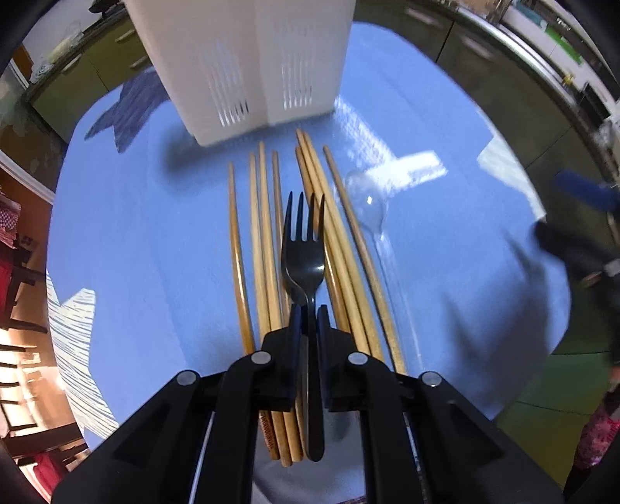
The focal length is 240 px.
the spot at (425, 217) vs the black fork at (303, 252) closest	the black fork at (303, 252)
the white slotted utensil holder at (248, 62) z distance from camera	11.4 cm
the spot at (131, 184) camera range	17.5 cm
the white slotted utensil holder at (248, 62) ↔ the spot at (209, 233) distance	12.5 cm
